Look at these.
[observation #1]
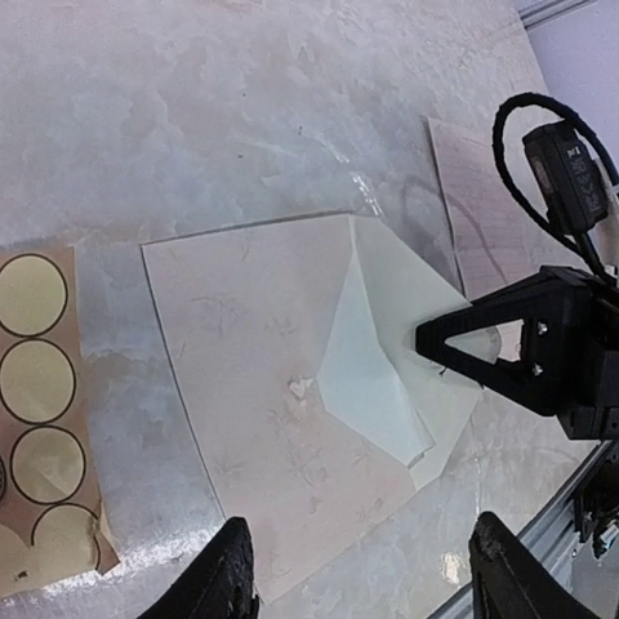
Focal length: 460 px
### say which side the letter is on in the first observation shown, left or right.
Right

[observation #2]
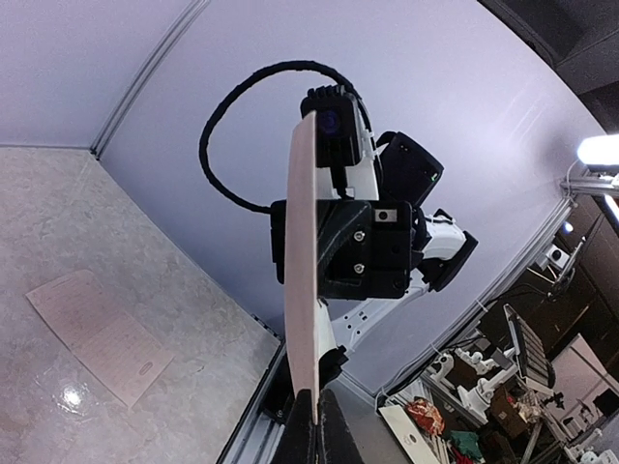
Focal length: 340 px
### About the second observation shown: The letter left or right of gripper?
Left

